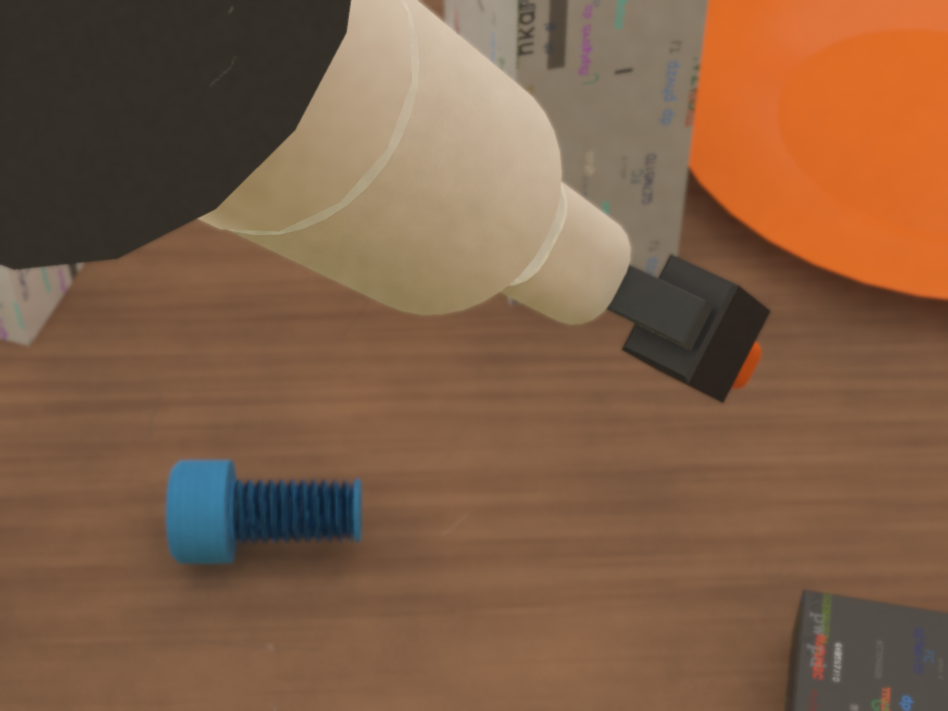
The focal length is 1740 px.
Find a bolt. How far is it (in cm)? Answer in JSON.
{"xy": [252, 511], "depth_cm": 51.6}
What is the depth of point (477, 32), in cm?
57.2
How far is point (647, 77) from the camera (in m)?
0.540
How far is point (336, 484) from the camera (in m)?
0.525
